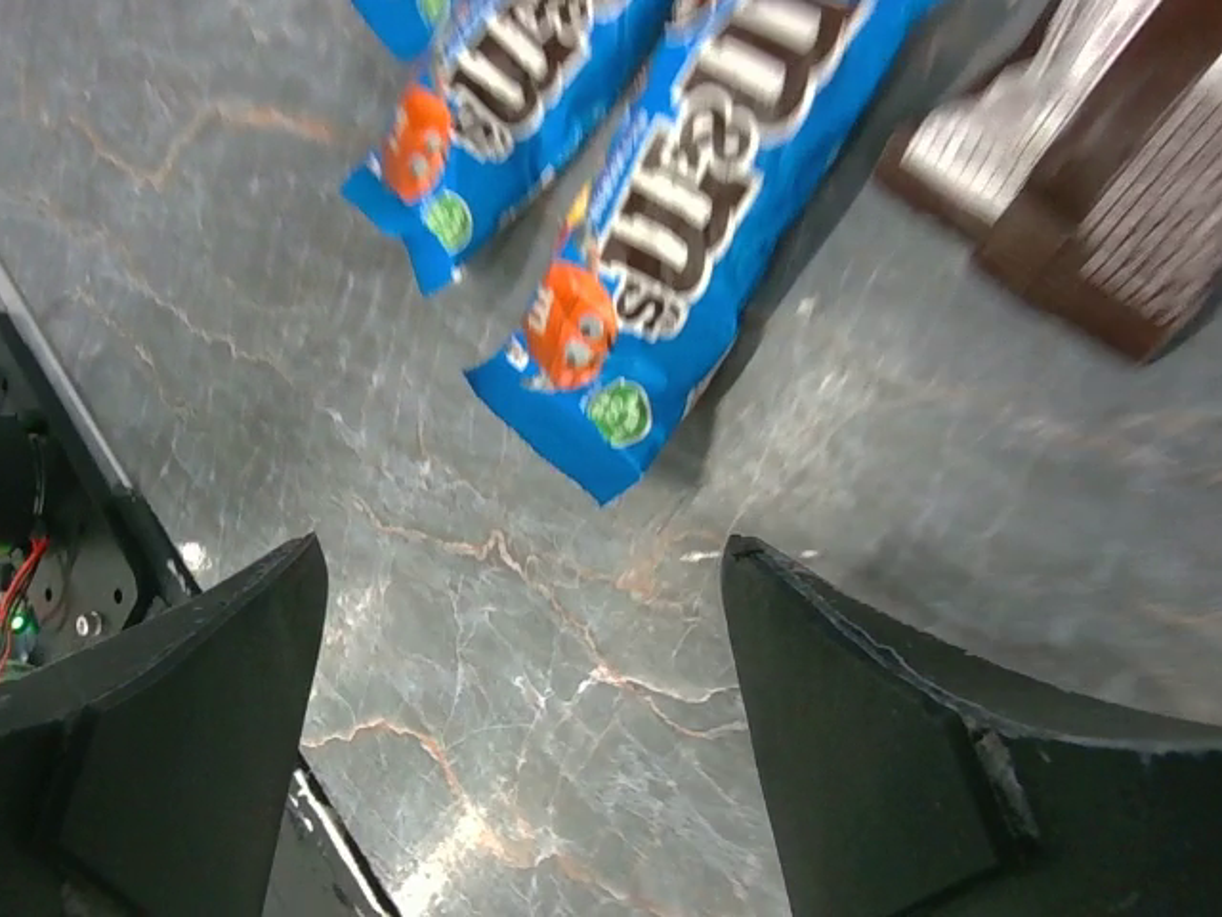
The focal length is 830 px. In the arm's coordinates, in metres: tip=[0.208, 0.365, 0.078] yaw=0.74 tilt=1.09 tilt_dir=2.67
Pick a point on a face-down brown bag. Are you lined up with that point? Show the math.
Face-down brown bag: pixel (1104, 161)
Going straight down, the gripper lands at: (672, 549)
Gap right in the picture: about 0.092 m
Gap up in the picture: about 0.066 m
Picture right, in the arm's axes = (cos(yaw), sin(yaw)) = (cos(0.74), sin(0.74)) = (0.738, 0.674)
Picture up, in the arm's axes = (-sin(yaw), cos(yaw)) = (-0.674, 0.738)
Move = gap right * picture right + gap up * picture up = 0.092 * (0.738, 0.674) + 0.066 * (-0.674, 0.738) = (0.023, 0.111) m
Target = tip + move = (0.208, 0.365) + (0.023, 0.111) = (0.231, 0.476) m
Length of the move = sqrt(0.023^2 + 0.111^2) = 0.113 m
Lined up (within 0.02 m)? 0.113 >= 0.02, so no
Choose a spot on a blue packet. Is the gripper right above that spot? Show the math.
Blue packet: pixel (768, 67)
Going straight down, the gripper lands at: (672, 549)
Gap right in the picture: about 0.037 m
Gap up in the picture: about 0.097 m
Picture right, in the arm's axes = (cos(yaw), sin(yaw)) = (cos(0.74), sin(0.74)) = (0.738, 0.674)
Picture up, in the arm's axes = (-sin(yaw), cos(yaw)) = (-0.674, 0.738)
Move = gap right * picture right + gap up * picture up = 0.037 * (0.738, 0.674) + 0.097 * (-0.674, 0.738) = (-0.038, 0.097) m
Target = tip + move = (0.208, 0.365) + (-0.038, 0.097) = (0.170, 0.462) m
Length of the move = sqrt((-0.038)^2 + 0.097^2) = 0.104 m
Lined up (within 0.02 m)? 0.104 >= 0.02, so no
